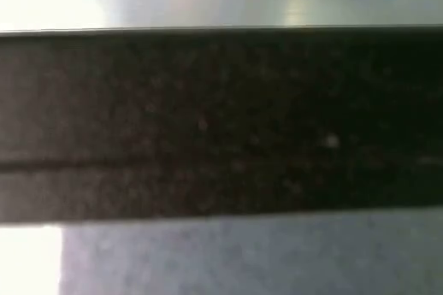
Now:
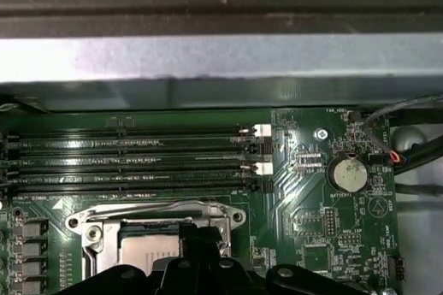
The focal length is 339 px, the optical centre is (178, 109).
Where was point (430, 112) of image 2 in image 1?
out of view
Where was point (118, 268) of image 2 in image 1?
out of view
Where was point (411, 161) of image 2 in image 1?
out of view
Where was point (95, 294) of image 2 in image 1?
out of view
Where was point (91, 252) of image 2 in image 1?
out of view
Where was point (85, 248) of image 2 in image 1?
out of view
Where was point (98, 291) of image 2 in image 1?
out of view
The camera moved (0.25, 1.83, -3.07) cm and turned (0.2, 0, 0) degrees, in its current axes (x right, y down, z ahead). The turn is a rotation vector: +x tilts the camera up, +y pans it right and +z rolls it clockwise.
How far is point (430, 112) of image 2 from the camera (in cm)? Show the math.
Match in image 1: out of view, so can't triangulate
Estimated depth: about 22.2 cm
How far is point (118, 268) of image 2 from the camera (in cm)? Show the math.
Match in image 1: out of view, so can't triangulate
Estimated depth: about 11.0 cm
